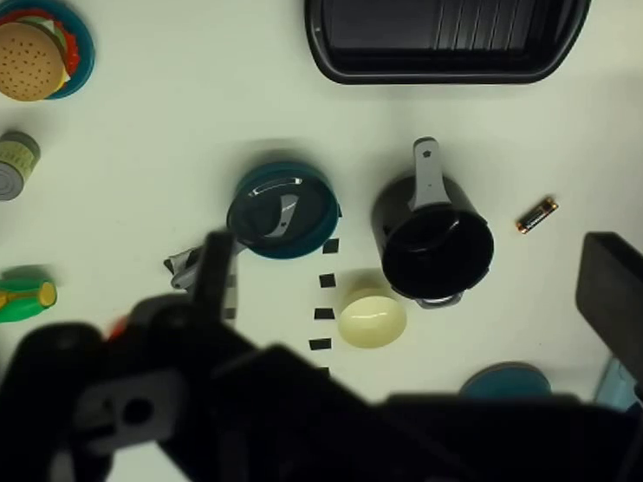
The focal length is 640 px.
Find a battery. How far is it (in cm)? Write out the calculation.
Pixel: (546, 207)
Edge pixels: (518, 229), (554, 200)
Apparent size = √((554 − 518)² + (229 − 200)²) = 46 px
Real size ≈ 5.0 cm
Distance from the camera = focal length × real size ÷ apparent size = 640 × 5.0 ÷ 46 = 69.6 cm
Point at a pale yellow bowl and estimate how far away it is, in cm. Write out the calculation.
Pixel: (373, 314)
Edge pixels: (339, 318), (405, 318)
Apparent size = 405 − 339 = 66 px
Real size ≈ 7.9 cm
Distance from the camera = focal length × real size ÷ apparent size = 640 × 7.9 ÷ 66 = 76.6 cm
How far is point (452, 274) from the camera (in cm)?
66.6
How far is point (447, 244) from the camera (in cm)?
68.2
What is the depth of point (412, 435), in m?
0.08
